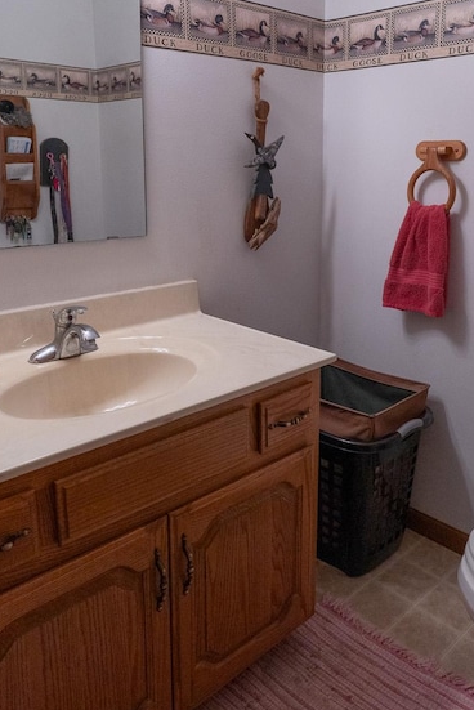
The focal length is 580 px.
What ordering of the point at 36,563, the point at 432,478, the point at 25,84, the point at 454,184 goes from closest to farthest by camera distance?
the point at 36,563
the point at 25,84
the point at 454,184
the point at 432,478

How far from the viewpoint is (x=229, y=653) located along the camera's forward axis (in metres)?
1.40

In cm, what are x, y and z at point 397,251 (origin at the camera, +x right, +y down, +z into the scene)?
(52, -33, 181)

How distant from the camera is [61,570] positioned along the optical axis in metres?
1.05

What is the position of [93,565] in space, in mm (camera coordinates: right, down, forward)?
(-244, 355, 1088)

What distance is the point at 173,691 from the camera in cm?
131

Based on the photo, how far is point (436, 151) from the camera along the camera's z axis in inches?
66.0

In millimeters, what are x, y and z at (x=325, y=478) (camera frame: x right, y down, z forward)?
(276, 370, 1841)

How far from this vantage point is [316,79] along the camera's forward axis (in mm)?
1920

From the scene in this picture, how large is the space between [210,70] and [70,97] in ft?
1.47

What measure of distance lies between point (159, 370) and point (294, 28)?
1217 millimetres

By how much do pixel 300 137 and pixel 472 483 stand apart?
4.21 feet

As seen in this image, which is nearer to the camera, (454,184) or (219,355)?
(219,355)

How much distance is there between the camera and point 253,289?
193 cm

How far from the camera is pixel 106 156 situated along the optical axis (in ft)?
4.87

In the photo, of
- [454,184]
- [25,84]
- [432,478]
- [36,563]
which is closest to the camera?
[36,563]

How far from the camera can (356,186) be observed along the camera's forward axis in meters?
1.95

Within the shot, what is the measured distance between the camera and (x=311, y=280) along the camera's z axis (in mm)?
2131

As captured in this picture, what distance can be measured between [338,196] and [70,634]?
1.54 m

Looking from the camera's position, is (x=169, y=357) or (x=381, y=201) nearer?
(x=169, y=357)

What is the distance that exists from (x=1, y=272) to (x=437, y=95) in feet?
4.33

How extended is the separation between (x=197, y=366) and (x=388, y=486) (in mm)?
832

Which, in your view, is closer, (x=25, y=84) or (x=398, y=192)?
(x=25, y=84)
